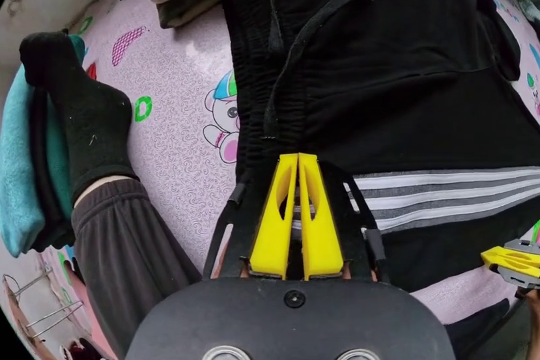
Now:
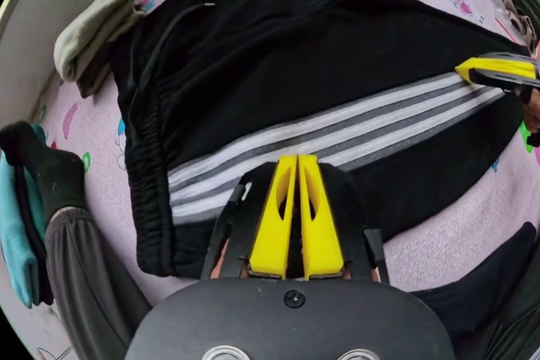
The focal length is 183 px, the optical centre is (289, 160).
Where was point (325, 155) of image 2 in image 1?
[435, 206]
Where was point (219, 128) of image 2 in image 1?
[374, 153]
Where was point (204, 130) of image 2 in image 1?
[359, 149]
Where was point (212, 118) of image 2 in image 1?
[369, 139]
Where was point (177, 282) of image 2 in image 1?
hidden
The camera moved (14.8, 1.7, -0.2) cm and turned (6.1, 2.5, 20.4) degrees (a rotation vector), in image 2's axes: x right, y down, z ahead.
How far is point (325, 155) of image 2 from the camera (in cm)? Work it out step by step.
Same point in image 1: (435, 206)
Lens distortion: too large to triangulate
Estimated depth ≈ 18.1 cm
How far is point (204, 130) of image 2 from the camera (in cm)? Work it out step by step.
Same point in image 1: (359, 149)
Lens distortion: too large to triangulate
Estimated depth ≈ 18.2 cm
